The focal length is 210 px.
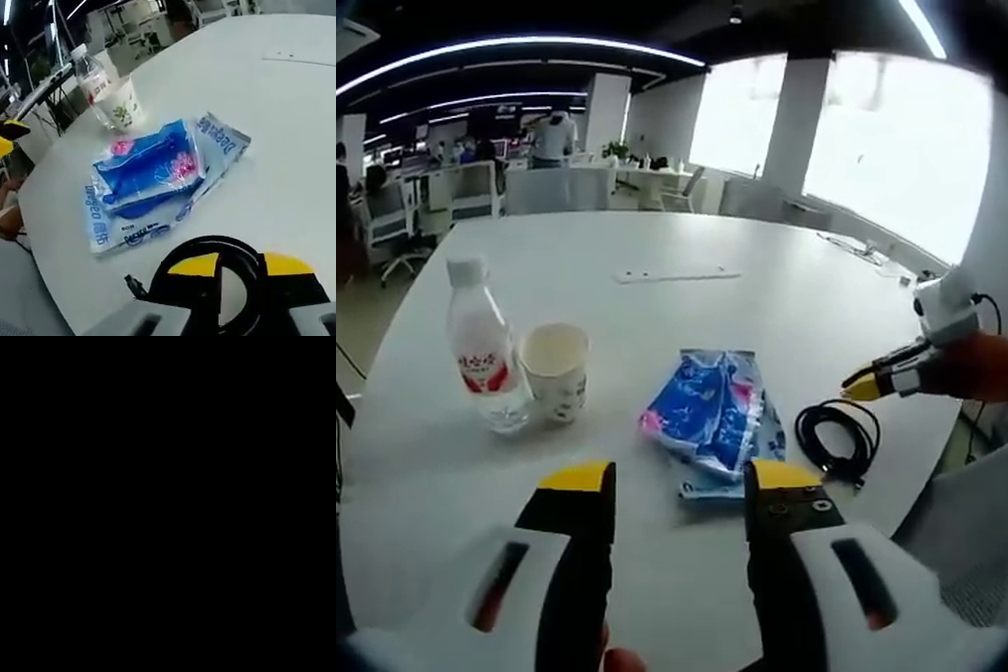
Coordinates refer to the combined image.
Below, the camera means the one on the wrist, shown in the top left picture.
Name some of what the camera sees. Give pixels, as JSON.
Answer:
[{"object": "cable", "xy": [225, 316]}]

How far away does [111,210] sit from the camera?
0.245 metres

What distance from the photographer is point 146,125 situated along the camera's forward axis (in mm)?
362

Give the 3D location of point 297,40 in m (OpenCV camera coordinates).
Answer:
(0.311, -0.342, 0.395)

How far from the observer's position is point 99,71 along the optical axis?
346 mm

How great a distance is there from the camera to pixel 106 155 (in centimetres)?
28.1

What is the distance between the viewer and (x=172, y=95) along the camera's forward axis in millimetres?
403

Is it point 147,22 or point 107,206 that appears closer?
point 107,206

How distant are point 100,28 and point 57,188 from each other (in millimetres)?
5378

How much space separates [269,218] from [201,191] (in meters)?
0.072

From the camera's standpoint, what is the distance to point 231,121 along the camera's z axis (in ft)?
0.899

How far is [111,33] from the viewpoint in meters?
4.291

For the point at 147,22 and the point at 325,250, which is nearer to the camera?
the point at 325,250

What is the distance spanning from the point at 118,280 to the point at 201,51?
0.597m

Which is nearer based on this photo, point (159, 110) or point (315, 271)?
point (315, 271)

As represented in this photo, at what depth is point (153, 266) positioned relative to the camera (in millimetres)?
189

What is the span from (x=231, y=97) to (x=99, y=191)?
0.245 m

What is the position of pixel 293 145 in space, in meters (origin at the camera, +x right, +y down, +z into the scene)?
(0.138, -0.025, 0.203)
